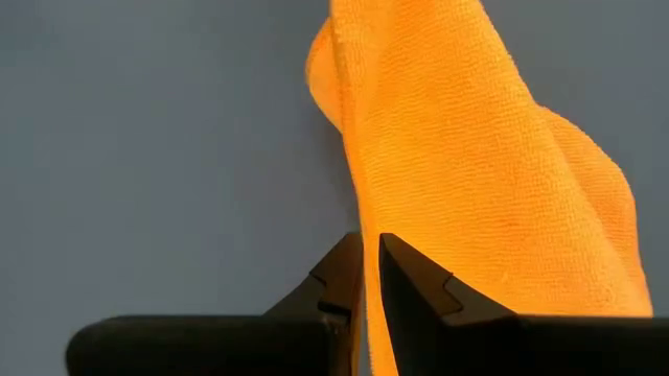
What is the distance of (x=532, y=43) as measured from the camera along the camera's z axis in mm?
243

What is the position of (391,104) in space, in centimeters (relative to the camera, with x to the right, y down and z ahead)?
(2.5, -3.7, 14.9)

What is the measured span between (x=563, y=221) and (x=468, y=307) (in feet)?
0.31

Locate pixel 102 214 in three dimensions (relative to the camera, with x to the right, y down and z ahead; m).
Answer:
(-0.169, 0.018, 0.244)

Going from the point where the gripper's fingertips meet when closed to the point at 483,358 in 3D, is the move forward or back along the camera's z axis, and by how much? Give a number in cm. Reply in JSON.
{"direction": "back", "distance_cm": 6.3}

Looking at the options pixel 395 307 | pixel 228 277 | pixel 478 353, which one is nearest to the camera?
pixel 478 353

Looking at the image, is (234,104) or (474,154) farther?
(234,104)

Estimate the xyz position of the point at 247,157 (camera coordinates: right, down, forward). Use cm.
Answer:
(-6.2, -2.3, 24.1)

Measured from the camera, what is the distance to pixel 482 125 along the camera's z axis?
0.450 ft

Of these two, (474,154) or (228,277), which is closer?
(474,154)

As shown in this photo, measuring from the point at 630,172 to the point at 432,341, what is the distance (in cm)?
22.2

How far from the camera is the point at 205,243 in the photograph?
0.750ft

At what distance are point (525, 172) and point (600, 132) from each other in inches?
5.23

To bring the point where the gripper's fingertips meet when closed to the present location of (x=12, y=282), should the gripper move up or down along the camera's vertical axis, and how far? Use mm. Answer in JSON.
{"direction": "down", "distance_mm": 46}

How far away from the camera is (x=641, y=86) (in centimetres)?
22.5

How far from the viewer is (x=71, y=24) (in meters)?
0.28

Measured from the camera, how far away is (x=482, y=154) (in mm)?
139

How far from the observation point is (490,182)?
0.14m

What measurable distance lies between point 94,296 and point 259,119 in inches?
6.45

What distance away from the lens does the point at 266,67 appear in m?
0.25

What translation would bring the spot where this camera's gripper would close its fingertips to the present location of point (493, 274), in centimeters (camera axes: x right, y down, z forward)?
(5.5, 1.7, 3.0)

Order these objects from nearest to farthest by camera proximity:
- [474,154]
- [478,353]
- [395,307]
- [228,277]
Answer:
1. [478,353]
2. [395,307]
3. [474,154]
4. [228,277]

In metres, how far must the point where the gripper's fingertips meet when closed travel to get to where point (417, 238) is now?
0.04

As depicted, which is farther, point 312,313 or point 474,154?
point 474,154

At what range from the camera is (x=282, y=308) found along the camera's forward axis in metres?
0.06

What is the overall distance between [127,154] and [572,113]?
1.033ft

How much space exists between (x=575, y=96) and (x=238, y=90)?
0.767 feet
